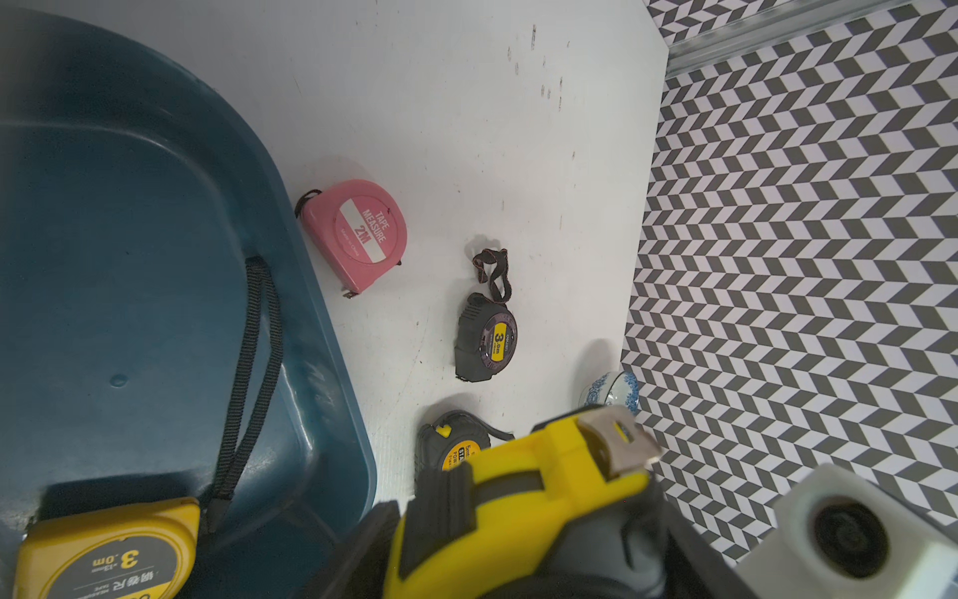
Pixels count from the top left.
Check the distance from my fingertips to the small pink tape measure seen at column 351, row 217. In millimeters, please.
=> Distance is 205 mm.
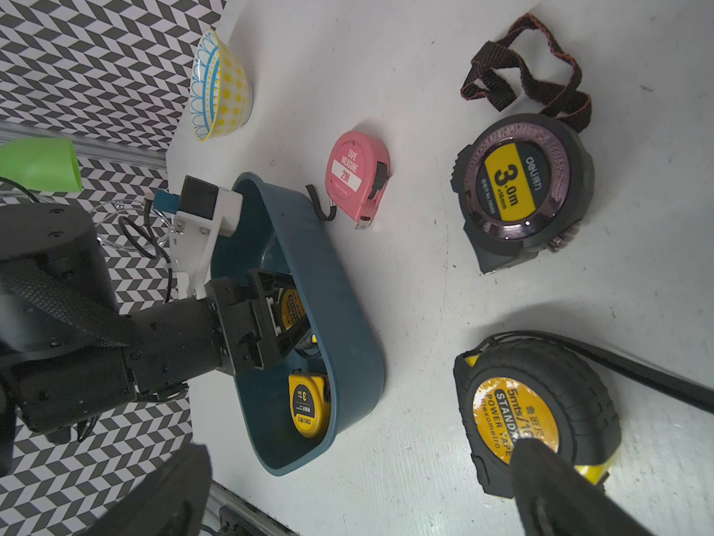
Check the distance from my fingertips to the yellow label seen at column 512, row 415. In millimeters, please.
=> Distance is 97 mm.
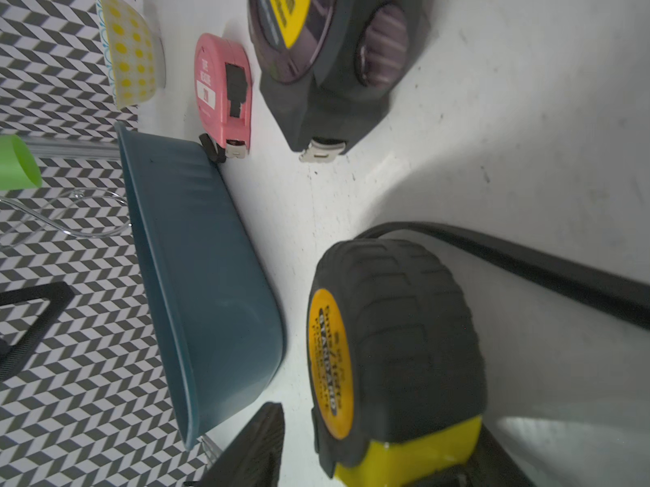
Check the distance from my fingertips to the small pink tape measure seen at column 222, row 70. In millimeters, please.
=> Distance is 176 mm.
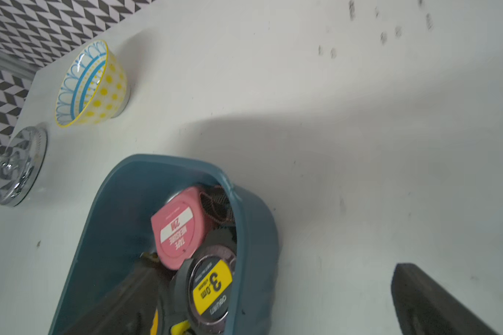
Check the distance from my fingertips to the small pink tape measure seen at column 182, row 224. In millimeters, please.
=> Distance is 128 mm.
